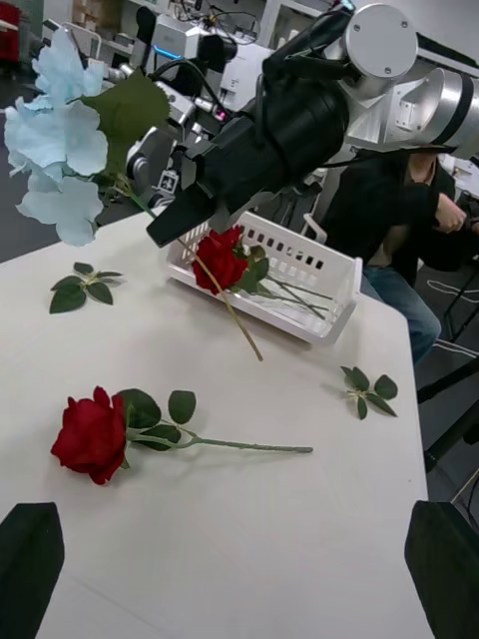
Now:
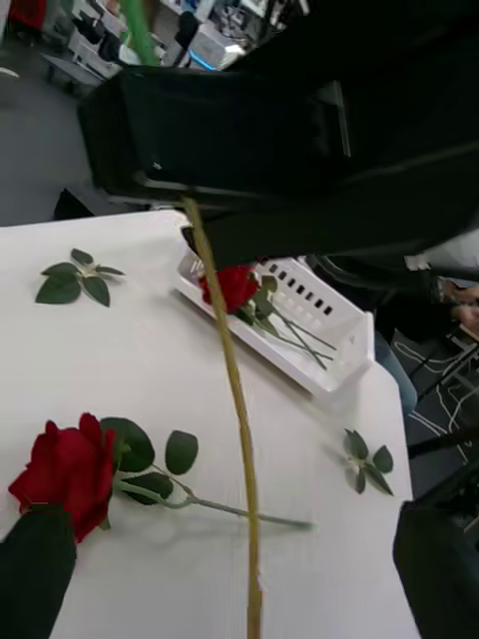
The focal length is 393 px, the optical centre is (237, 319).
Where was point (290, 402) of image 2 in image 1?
[289, 354]
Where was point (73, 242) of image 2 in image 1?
[74, 257]
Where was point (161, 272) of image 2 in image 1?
[156, 265]
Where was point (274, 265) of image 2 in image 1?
[261, 234]
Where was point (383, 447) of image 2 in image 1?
[383, 376]
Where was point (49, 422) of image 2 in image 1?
[69, 398]
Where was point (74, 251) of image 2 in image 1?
[76, 264]
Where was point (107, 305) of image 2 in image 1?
[111, 303]
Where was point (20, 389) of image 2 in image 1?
[48, 382]
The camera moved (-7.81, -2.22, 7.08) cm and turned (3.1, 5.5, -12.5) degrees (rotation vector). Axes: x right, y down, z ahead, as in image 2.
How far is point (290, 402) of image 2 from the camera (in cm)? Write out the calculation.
Same point in image 1: (289, 354)
Lens distortion: small
Without the rotation = (289, 354) rotated by (-3.1, -5.5, 12.5) degrees = (240, 381)
Shift in x = 240 - 290 = -50 px
Pixels from centre = 240 - 237 = 3 px
Depth = (focal length × move right - pixels from centre × move ahead) / shift = (393 × (-7.81) - 3 × 7.08) / (-50) = (-3069.33 - 21.24) / (-50) = -3090.57 / (-50) = 61.8 cm
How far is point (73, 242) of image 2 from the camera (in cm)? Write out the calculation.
Same point in image 1: (74, 257)
Lens distortion: small
Without the rotation = (74, 257) rotated by (-3.1, -5.5, 12.5) degrees = (46, 237)
Shift in x = 46 - 73 = -27 px
Pixels from centre = 46 - 237 = -191 px
Depth = (focal length × move right - pixels from centre × move ahead) / shift = (393 × (-7.81) - (-191) × 7.08) / (-27) = (-3069.33 - (-1352.28)) / (-27) = -1717.05 / (-27) = 63.6 cm
